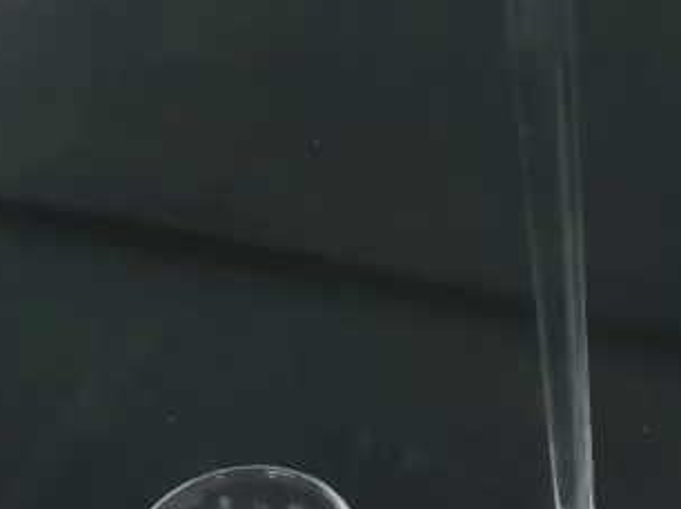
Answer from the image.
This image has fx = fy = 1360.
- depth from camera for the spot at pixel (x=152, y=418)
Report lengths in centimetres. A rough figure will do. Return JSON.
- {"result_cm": 53}
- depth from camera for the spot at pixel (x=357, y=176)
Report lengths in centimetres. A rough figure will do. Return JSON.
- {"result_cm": 63}
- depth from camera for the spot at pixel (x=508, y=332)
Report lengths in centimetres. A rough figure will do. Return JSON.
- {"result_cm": 55}
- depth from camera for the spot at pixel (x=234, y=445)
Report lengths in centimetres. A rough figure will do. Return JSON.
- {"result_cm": 52}
